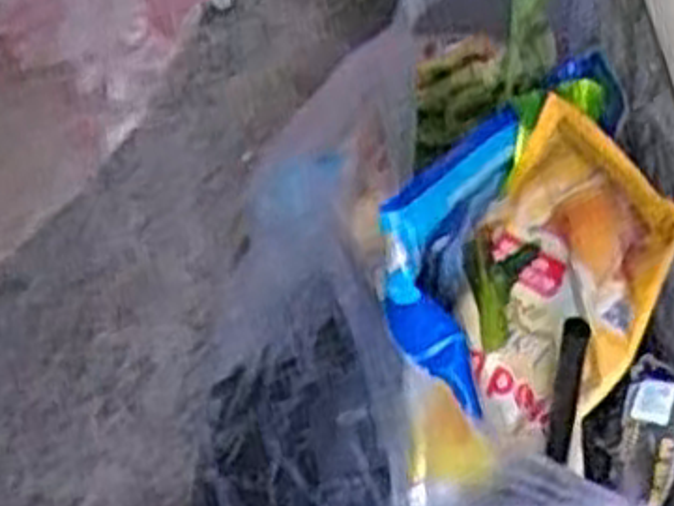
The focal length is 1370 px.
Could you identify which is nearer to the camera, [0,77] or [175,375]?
[0,77]

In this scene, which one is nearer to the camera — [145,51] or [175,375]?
[145,51]

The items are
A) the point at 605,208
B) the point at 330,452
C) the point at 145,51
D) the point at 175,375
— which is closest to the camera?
the point at 145,51

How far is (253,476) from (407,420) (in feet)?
0.305

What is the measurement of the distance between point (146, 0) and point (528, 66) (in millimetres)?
320

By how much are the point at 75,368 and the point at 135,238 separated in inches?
3.50

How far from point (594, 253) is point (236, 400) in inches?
7.18

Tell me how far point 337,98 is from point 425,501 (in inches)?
8.14

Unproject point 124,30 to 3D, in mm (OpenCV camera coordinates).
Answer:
(-37, -39, 238)

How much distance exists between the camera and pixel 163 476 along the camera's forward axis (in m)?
0.654

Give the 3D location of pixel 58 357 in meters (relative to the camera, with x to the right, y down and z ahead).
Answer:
(-0.143, 0.053, 0.705)

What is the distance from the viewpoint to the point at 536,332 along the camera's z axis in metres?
0.472

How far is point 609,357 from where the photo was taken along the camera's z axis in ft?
1.458

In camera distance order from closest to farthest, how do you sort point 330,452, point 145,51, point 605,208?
point 145,51, point 605,208, point 330,452

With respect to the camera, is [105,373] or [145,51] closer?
[145,51]

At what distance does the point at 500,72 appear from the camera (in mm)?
538

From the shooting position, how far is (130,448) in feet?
2.193

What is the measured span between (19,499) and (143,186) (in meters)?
0.205

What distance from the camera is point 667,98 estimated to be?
459 millimetres

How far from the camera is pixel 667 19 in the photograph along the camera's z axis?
47.2 cm

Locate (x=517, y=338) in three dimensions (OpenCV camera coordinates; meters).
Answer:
(0.063, 0.030, 0.478)

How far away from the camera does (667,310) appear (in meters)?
0.430

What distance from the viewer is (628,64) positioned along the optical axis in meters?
0.491
